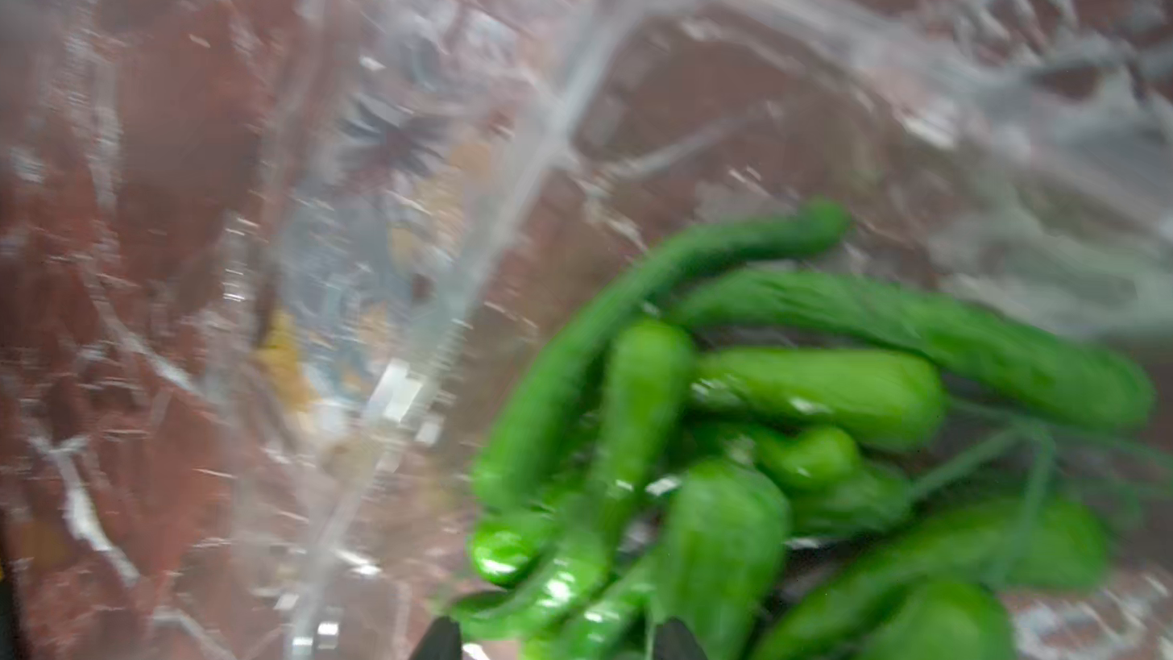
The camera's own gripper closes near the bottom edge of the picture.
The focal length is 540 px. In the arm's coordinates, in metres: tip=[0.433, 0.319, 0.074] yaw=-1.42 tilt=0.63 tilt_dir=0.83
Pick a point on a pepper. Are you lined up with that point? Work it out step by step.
Pepper: pixel (1079, 382)
Going straight down, the gripper lands at: (604, 587)
Offset right in the image ~ 0.082 m
Offset up in the image ~ 0.043 m
Image right, in the arm's axes = (cos(yaw), sin(yaw)) = (cos(-1.42), sin(-1.42)) = (0.150, -0.989)
Image up, in the arm's axes = (-sin(yaw), cos(yaw)) = (0.989, 0.150)
Move = offset right * image right + offset up * image up = 0.082 * (0.150, -0.989) + 0.043 * (0.989, 0.150) = (0.055, -0.075) m
New position = tip + move = (0.433, 0.319) + (0.055, -0.075) = (0.488, 0.244) m
Length of the move = sqrt(0.055**2 + (-0.075)**2) = 0.093 m
Lined up (within 0.02 m)? 0.093 >= 0.02, so no
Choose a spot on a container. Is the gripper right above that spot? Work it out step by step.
Container: pixel (735, 97)
Going straight down, the gripper lands at: (604, 587)
Offset right in the image ~ 0.023 m
Offset up in the image ~ 0.108 m
Image right, in the arm's axes = (cos(yaw), sin(yaw)) = (cos(-1.42), sin(-1.42)) = (0.150, -0.989)
Image up, in the arm's axes = (-sin(yaw), cos(yaw)) = (0.989, 0.150)
Move = offset right * image right + offset up * image up = 0.023 * (0.150, -0.989) + 0.108 * (0.989, 0.150) = (0.110, -0.007) m
New position = tip + move = (0.433, 0.319) + (0.110, -0.007) = (0.543, 0.312) m
Length of the move = sqrt(0.110**2 + (-0.007)**2) = 0.110 m
Lined up (within 0.02 m)? 0.110 >= 0.02, so no
